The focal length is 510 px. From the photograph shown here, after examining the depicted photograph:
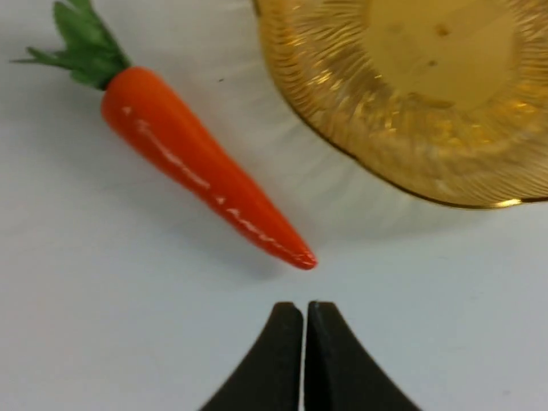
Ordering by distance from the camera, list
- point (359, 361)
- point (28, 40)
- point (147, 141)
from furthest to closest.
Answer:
point (28, 40), point (147, 141), point (359, 361)

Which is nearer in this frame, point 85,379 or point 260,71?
point 85,379

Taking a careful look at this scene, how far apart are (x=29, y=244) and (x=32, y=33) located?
0.421 feet

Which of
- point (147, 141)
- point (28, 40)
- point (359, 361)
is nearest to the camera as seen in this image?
point (359, 361)

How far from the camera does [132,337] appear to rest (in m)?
0.286

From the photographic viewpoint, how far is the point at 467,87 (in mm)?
339

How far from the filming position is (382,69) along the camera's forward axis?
0.333 meters

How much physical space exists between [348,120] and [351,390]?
253mm

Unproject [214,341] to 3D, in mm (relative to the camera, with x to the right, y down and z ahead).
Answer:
(-33, 76, 290)

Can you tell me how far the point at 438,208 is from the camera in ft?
1.053

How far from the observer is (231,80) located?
32.6 centimetres

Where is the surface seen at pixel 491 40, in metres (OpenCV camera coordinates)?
(0.148, -0.113, 0.348)

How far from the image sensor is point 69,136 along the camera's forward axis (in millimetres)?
307

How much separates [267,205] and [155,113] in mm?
77

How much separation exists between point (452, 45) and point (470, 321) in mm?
181

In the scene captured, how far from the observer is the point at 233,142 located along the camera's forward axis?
12.44 inches

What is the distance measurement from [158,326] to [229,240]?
6.2cm

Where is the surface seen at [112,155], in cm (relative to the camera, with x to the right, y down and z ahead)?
(-9.4, -2.9, 30.7)

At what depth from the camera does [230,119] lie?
0.319 metres

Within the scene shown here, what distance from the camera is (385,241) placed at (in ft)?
1.025

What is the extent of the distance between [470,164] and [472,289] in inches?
3.07

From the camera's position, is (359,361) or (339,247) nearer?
(359,361)
